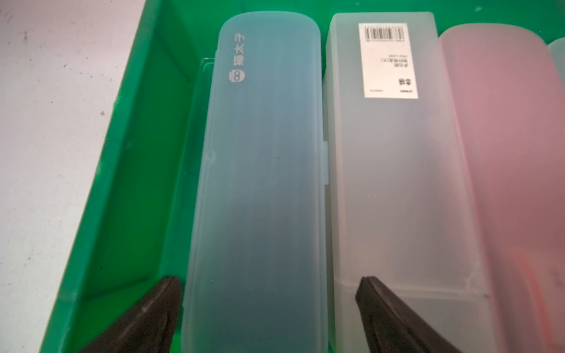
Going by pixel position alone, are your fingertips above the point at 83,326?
Yes.
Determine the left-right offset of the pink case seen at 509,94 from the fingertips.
15.6 cm to the right.
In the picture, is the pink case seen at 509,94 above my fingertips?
Yes.
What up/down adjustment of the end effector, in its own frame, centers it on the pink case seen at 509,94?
7.4 cm up.
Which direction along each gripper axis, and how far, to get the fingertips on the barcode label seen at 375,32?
6.7 cm to the right, 11.0 cm up and 10.1 cm forward.
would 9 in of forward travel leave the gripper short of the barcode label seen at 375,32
No.
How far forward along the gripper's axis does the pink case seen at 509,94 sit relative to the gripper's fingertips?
About 8.1 cm.
